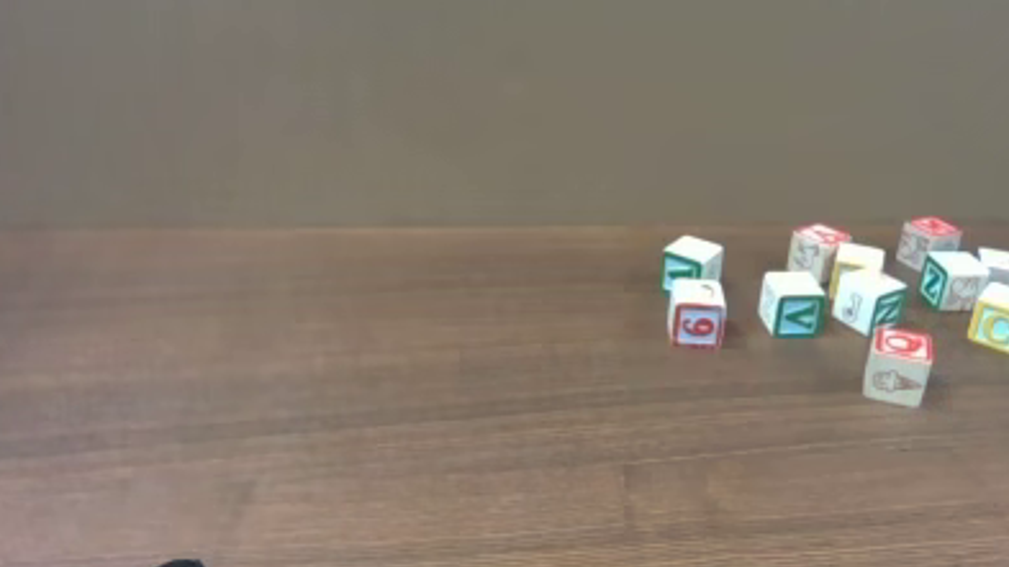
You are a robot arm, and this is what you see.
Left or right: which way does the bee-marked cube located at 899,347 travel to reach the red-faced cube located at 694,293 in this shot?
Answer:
Left.
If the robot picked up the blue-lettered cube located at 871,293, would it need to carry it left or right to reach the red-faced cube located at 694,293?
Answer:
Left.
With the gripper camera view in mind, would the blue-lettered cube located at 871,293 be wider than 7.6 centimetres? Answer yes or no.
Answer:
No.
